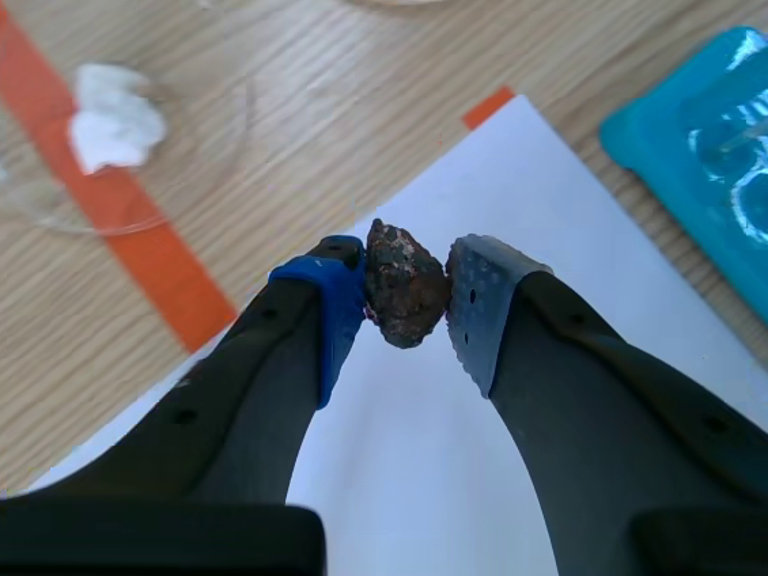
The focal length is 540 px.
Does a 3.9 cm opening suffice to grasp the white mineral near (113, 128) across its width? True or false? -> True
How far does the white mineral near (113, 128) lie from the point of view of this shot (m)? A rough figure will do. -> Approx. 0.16 m
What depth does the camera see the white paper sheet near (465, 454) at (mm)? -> Approx. 163 mm
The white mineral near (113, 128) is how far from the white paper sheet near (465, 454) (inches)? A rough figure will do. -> Approx. 6 in
